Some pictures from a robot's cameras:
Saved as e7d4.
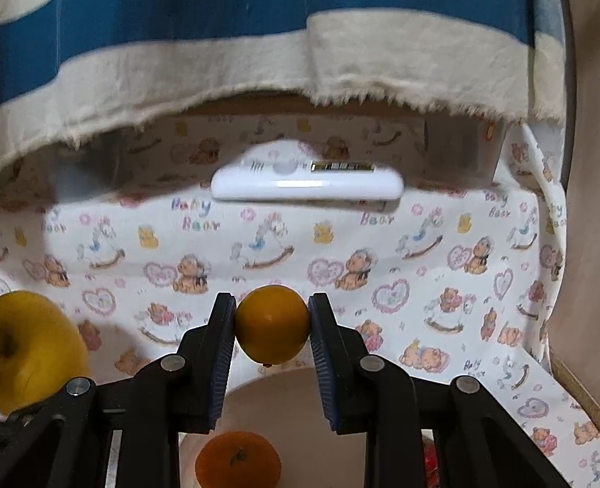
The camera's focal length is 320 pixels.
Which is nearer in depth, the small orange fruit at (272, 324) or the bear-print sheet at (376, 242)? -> small orange fruit
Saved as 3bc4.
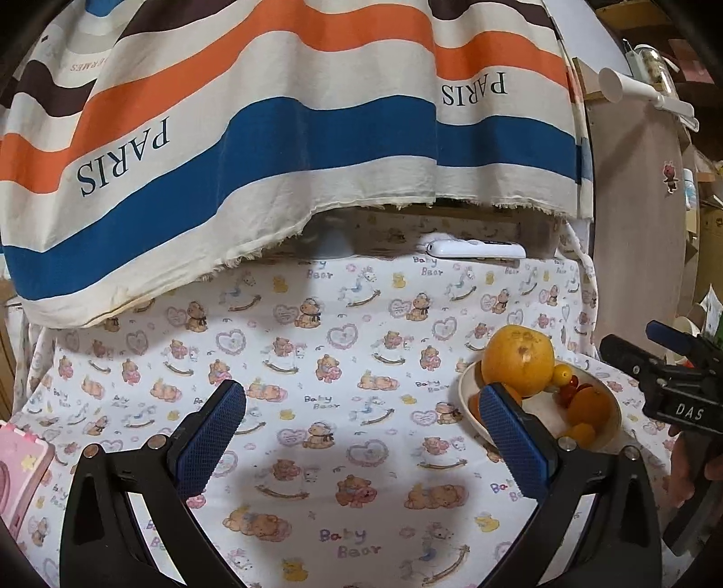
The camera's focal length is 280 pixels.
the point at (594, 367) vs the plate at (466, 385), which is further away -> point at (594, 367)
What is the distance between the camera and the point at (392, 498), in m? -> 0.168
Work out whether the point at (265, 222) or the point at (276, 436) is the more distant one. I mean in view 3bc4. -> point at (276, 436)
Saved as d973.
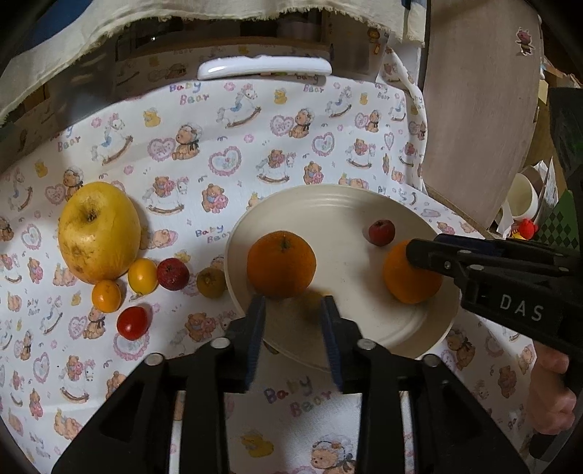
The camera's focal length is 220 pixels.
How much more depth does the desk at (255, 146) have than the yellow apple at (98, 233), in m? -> 0.104
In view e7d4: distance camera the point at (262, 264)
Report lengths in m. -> 0.248
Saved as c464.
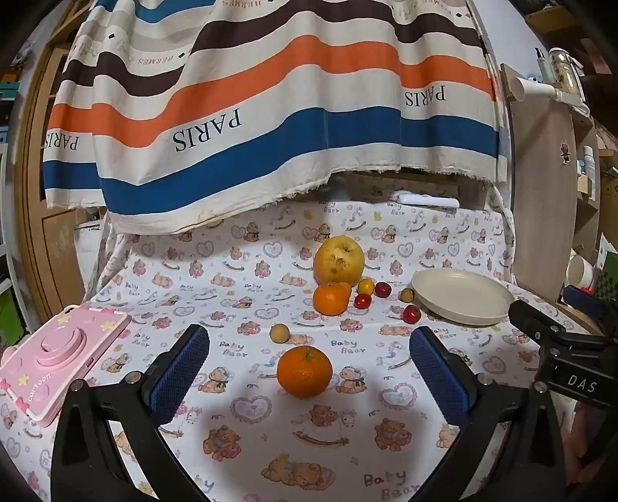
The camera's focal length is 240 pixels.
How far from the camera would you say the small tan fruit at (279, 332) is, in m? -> 0.261
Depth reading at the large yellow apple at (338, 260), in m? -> 0.374
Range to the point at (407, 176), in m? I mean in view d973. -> 0.363
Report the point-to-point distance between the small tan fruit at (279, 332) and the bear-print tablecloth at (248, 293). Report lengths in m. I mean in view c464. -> 0.150
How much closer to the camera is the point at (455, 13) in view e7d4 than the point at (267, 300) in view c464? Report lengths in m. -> 0.240
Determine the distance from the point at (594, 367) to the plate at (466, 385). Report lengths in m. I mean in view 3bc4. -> 0.301
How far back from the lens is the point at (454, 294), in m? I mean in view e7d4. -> 0.278
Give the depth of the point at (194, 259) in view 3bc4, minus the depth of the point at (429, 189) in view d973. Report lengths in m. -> -0.137
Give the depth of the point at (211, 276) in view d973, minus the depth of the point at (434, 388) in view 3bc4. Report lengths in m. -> -0.154
